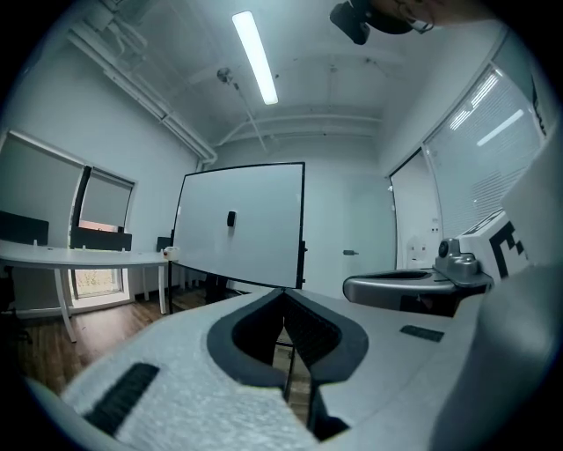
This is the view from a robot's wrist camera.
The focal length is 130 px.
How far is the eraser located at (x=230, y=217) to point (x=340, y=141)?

2.5 metres

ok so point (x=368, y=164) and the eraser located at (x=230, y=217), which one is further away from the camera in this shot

point (x=368, y=164)

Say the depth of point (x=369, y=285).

0.1 metres

